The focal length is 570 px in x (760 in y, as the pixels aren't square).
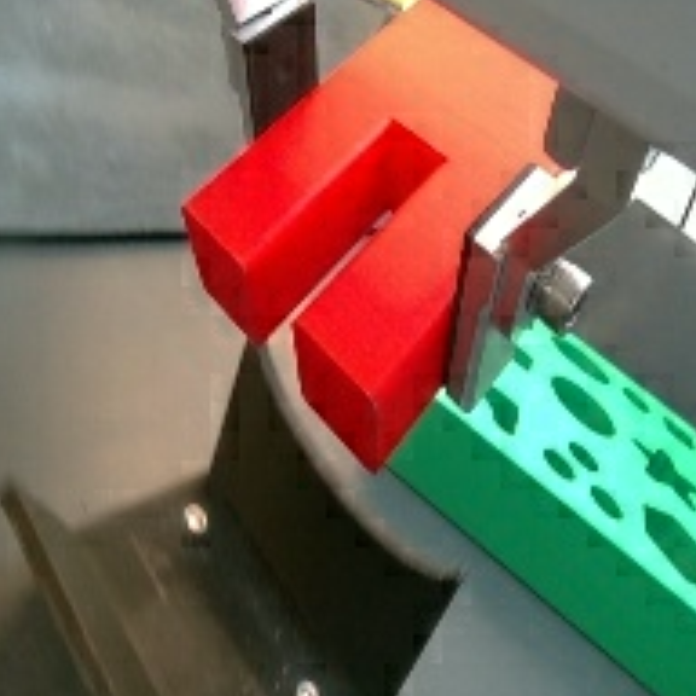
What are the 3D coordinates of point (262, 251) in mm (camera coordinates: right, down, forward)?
(-20, -17, 135)

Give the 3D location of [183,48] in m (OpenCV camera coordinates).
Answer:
(-0.129, -0.175, 0.445)

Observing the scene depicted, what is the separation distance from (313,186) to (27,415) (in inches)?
7.52

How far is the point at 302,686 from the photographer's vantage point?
0.704 feet

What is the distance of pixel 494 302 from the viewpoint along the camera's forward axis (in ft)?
0.39

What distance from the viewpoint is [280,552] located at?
25.1cm

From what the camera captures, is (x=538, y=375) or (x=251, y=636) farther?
(x=538, y=375)

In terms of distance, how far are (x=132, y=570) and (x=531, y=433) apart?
239 mm

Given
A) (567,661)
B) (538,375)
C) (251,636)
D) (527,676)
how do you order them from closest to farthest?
(251,636), (527,676), (567,661), (538,375)

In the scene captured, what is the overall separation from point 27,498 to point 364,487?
18.5 centimetres

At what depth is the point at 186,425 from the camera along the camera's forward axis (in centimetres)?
30.0

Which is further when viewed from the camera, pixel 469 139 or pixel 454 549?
pixel 454 549

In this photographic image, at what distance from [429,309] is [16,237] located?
12.03 inches

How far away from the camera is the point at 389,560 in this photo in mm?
213

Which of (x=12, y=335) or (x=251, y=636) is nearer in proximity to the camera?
(x=251, y=636)

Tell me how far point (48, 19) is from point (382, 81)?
12.10 inches

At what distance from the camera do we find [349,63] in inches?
6.37

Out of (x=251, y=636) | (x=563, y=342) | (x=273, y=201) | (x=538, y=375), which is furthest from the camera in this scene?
(x=563, y=342)

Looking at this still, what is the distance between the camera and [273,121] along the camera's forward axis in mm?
157

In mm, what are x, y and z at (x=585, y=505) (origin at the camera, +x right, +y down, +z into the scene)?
(136, 68, 321)

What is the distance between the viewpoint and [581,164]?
0.10m

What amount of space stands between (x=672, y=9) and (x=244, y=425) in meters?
0.22

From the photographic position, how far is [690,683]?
31.0cm
